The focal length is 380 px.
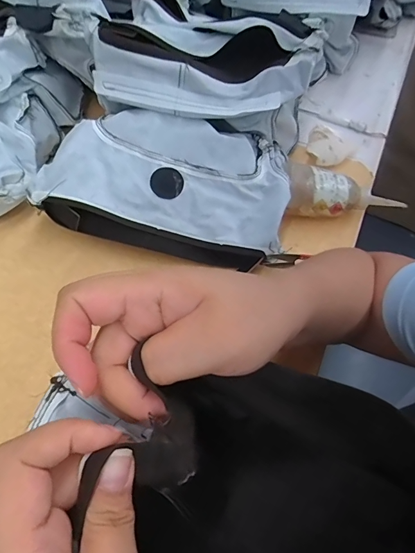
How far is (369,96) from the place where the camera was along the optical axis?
692mm

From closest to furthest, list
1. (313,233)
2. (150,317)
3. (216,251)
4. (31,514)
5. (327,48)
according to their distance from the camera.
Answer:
(31,514) → (150,317) → (216,251) → (313,233) → (327,48)

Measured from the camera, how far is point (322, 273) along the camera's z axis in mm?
286

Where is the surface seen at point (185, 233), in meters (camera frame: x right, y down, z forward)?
(-0.025, -0.051, 0.440)

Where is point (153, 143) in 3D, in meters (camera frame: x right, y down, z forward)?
(-0.064, -0.160, 0.450)

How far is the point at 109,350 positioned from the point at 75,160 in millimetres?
335

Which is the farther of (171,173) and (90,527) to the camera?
(171,173)

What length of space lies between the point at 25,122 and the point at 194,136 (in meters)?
0.233

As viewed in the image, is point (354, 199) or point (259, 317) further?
point (354, 199)

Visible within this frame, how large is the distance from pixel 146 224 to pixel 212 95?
0.183 m

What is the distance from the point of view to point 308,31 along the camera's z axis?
1.623 feet

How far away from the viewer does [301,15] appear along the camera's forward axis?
1.983ft

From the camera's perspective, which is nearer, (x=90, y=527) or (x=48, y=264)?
(x=90, y=527)

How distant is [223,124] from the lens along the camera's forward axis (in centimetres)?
50.0

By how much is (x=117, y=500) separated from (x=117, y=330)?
0.068m

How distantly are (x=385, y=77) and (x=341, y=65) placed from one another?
0.298ft

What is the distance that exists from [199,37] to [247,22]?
0.065m

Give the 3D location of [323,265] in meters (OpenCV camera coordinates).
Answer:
(0.093, -0.008, 0.299)

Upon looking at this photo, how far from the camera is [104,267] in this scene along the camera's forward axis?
44.8cm

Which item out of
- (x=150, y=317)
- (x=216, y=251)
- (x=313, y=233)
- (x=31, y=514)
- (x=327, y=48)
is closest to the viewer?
(x=31, y=514)

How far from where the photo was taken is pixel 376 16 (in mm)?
773

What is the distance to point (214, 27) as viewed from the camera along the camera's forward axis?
0.499 meters

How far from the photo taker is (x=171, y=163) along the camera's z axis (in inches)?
17.49
